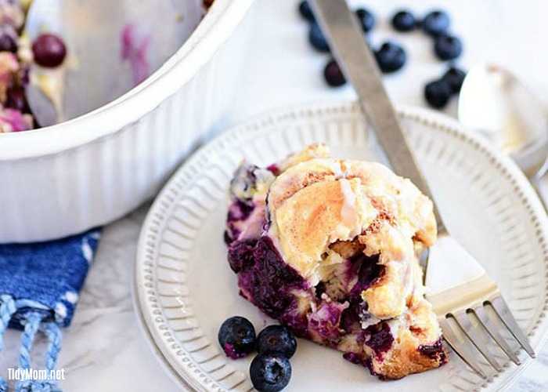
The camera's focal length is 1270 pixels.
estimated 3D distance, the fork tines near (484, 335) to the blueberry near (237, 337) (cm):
8
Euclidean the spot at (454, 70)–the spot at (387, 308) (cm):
16
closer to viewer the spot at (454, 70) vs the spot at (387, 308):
spot at (387, 308)
